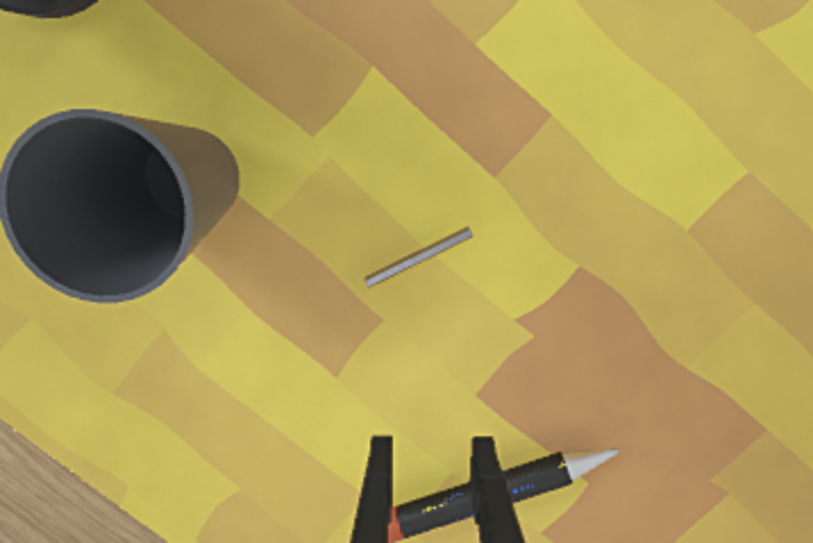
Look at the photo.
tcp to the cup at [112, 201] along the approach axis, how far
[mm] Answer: Approximately 171 mm.
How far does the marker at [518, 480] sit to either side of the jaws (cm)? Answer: Right by 5.6 cm.
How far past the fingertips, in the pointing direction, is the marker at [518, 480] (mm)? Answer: Approximately 168 mm.
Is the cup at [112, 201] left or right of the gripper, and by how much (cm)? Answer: Left by 15.0 cm.
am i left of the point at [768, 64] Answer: Yes.
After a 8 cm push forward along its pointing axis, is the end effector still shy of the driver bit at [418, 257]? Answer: Yes.
